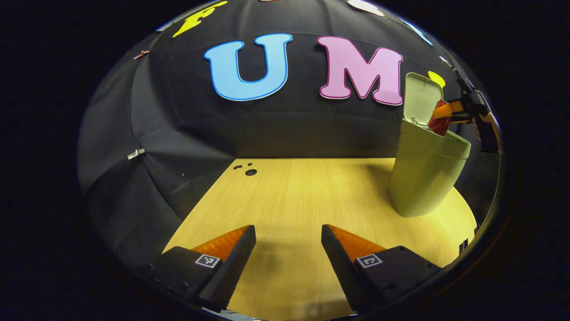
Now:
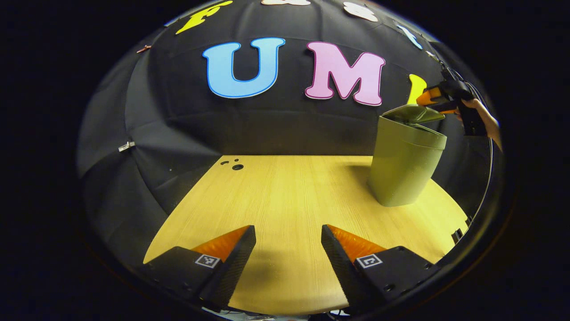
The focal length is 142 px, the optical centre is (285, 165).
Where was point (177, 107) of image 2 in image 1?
[184, 111]
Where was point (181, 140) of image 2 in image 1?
[191, 145]
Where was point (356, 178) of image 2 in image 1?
[375, 183]
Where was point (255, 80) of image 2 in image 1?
[264, 81]
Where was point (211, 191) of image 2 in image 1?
[223, 199]
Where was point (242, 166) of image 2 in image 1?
[255, 170]
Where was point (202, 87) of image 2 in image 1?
[208, 90]
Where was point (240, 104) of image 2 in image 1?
[251, 107]
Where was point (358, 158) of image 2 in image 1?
[378, 160]
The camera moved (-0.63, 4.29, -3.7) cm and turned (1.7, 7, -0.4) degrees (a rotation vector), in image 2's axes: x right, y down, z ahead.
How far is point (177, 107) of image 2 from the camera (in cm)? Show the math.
Same point in image 1: (184, 111)
Lens distortion: too large to triangulate
Depth ≈ 48.7 cm
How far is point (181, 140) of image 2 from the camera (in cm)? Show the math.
Same point in image 1: (191, 145)
Lens distortion: too large to triangulate
Depth ≈ 58.8 cm
